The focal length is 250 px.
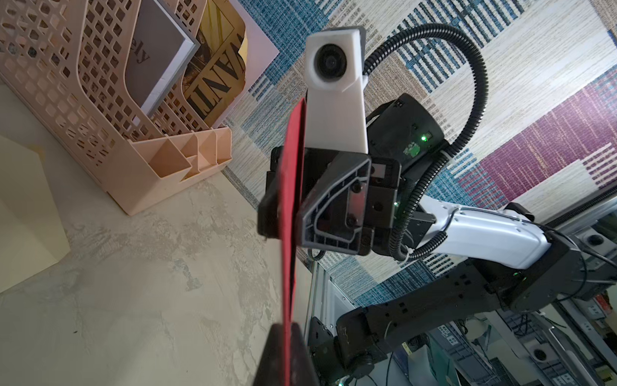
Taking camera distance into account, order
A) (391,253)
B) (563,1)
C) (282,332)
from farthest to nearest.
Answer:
(563,1)
(391,253)
(282,332)

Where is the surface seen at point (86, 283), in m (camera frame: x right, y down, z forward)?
(-0.262, 0.100, 0.277)

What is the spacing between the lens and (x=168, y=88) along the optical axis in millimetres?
430

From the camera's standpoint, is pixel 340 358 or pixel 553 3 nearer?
pixel 340 358

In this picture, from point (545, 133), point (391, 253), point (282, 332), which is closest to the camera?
point (282, 332)

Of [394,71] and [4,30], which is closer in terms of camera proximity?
[4,30]

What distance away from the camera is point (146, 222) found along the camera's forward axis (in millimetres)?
388

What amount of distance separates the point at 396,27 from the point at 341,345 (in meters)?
0.621

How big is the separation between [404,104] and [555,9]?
1.740ft

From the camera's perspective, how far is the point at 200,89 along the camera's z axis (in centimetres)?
54.4

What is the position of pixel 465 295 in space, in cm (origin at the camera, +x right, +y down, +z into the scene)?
(24.3, 15.0, 41.9)

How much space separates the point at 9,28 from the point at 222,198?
16.29 inches

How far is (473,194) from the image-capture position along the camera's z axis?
66.1 centimetres

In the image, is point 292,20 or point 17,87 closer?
point 17,87

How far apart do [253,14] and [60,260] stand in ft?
1.949

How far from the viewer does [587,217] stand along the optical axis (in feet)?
2.095

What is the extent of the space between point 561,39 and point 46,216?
2.954 ft

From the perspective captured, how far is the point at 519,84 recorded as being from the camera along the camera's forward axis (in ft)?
1.885

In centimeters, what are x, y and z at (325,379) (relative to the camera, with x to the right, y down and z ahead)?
(2.8, 32.3, 47.5)

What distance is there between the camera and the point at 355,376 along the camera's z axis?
0.449 m

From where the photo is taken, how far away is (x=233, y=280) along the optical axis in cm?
46.3

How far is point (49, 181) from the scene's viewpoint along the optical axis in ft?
1.006

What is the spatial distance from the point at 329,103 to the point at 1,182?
370mm
